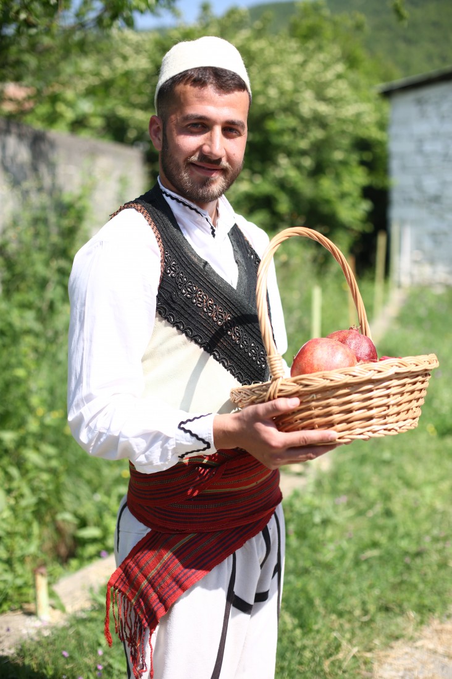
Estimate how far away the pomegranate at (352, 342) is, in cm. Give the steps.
Endpoints: (339, 330), (377, 361)
True size: about 11.7 cm
Apparent size = sqrt((377 - 339)^2 + (361 - 330)^2) = 49 px
Focal length: about 630 px
Depth = focal length * true size / apparent size = 630 * 11.7 / 49 = 150.4 cm
